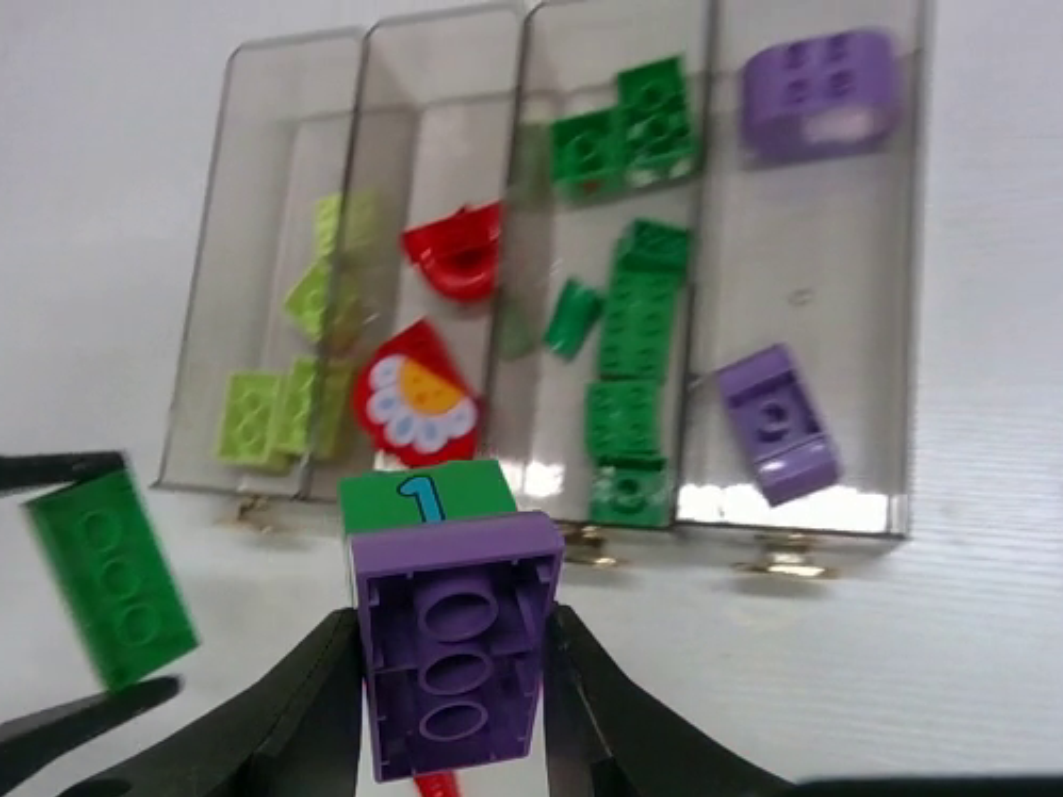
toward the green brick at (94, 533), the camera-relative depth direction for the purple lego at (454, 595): farther
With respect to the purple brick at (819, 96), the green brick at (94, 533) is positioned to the left in the frame.
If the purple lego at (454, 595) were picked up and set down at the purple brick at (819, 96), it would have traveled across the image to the right.
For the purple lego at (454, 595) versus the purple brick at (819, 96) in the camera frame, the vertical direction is down.
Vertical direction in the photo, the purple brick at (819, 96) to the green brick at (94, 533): down.
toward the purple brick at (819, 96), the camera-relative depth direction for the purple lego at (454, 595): farther
